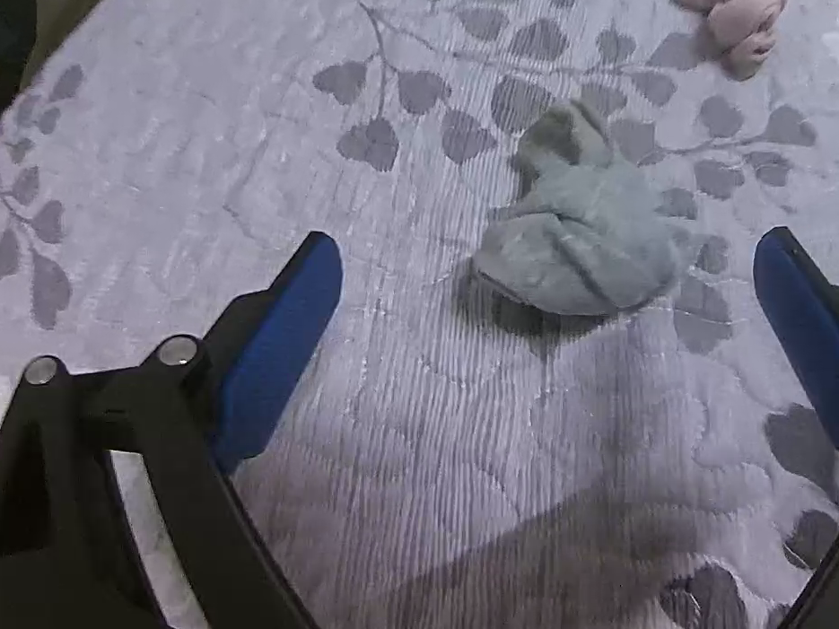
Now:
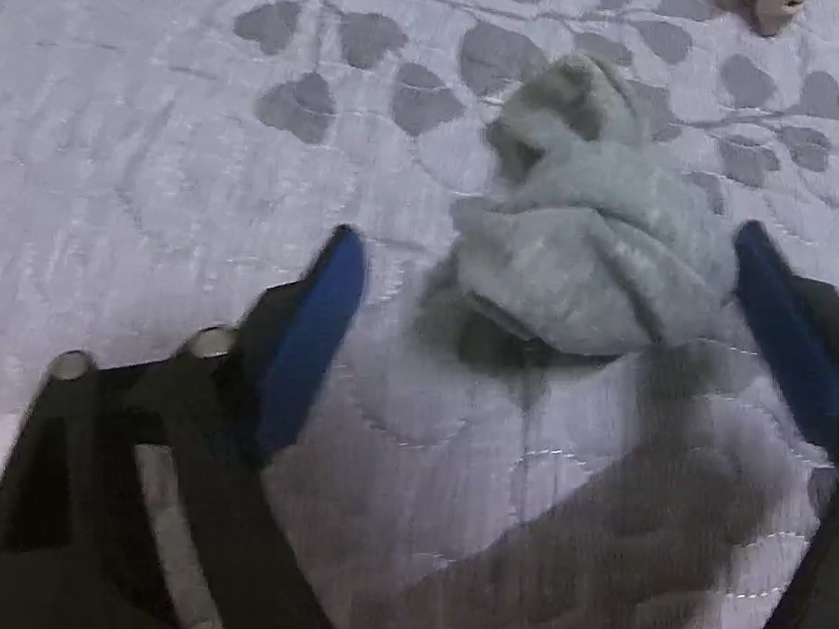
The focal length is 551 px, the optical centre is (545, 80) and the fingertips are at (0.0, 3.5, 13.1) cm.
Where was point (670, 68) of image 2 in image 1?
[657, 109]
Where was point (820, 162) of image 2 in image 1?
[780, 178]
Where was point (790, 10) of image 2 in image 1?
[758, 57]
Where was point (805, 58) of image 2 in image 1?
[773, 95]
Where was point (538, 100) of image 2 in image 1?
[541, 137]
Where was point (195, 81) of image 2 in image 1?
[284, 123]
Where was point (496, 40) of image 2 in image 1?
[520, 91]
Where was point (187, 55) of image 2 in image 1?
[276, 103]
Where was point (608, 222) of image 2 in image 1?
[561, 221]
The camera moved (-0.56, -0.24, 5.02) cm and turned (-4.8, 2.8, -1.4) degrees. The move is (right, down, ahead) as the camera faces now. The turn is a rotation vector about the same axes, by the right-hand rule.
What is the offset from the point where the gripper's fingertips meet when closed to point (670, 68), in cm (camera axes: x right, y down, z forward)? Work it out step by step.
In image 1: (657, 109)
Lens distortion: small
Corrected for the turn = (657, 109) rotated by (4.8, -2.8, 1.4) degrees = (629, 65)
Shift in x = 629 - 670 = -41 px
Pixels from centre = 629 - 545 = 84 px
Depth = (focal length * move right - pixels from centre * move ahead) / shift = (551 * (-0.56) - 84 * 5.02) / (-41) = (-308.56 - 421.68) / (-41) = -730.24 / (-41) = 17.8 cm
Right of the camera = (x - centre x) * depth / focal length = (670 - 545) * 17.8 / 551 = 4.0 cm
Down from the camera = (y - centre y) * depth / focal length = (68 - 80) * 17.8 / 551 = -0.4 cm
Offset = (right, down, depth) - fingertips = (4.0, -0.4, 17.8) - (0.0, 3.5, 13.1) = (4.0, -3.9, 4.7) cm
Is that point where the fingertips would close? no
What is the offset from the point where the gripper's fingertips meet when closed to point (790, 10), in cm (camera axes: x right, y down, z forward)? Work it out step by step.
In image 1: (758, 57)
Lens distortion: too large to triangulate
Estimated depth ~ 18.6 cm
Right of the camera ~ 8.9 cm
Down from the camera ~ -2.6 cm
Offset = (right, down, depth) - fingertips = (8.9, -2.6, 18.6) - (0.0, 3.5, 13.1) = (8.9, -6.1, 5.5) cm
Is that point where the fingertips would close? no
